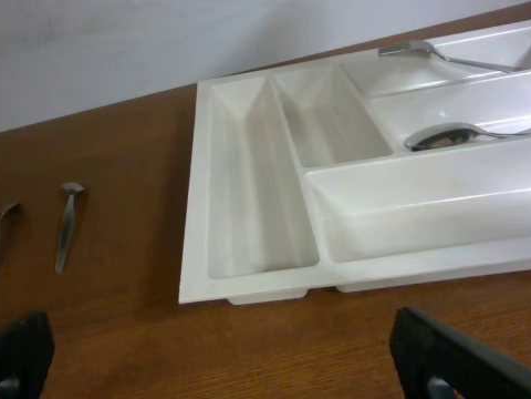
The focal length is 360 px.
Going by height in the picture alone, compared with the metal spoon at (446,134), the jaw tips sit lower.
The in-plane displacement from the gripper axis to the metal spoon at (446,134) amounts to 22.4 cm right and 2.7 cm down.
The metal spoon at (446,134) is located 36.3 cm from the end effector's fingertips.
